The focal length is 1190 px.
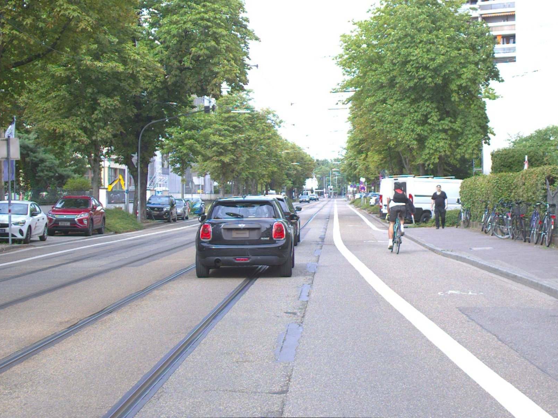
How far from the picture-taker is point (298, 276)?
20.5 meters

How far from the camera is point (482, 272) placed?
72.6 ft

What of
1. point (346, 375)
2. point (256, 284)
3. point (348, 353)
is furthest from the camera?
point (256, 284)

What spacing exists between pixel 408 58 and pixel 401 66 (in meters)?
3.08

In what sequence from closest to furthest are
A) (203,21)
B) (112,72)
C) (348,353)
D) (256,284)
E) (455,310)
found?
(348,353)
(455,310)
(256,284)
(112,72)
(203,21)

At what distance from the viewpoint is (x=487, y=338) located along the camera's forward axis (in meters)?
12.4

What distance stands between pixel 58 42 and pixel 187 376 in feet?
106

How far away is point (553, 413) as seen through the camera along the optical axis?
819 cm

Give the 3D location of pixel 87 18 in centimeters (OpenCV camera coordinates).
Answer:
(-555, -547, 3452)

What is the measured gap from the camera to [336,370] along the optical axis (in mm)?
10131

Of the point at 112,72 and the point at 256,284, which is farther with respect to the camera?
the point at 112,72

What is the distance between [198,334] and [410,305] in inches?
157

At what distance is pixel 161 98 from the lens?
216ft

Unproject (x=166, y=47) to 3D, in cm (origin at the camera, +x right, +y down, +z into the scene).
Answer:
(-585, -832, 6193)

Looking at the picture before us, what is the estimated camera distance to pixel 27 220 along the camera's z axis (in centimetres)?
4029

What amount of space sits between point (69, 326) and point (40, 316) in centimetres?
107

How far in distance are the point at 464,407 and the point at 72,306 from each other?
8.47 meters

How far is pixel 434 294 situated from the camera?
17588 mm

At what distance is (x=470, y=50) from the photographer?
61234mm

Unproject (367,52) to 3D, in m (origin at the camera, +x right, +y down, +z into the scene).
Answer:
(5.86, -10.26, 78.91)

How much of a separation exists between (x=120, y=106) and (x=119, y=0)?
63.1 feet

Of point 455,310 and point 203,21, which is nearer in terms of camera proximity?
point 455,310

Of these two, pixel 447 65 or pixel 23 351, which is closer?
pixel 23 351
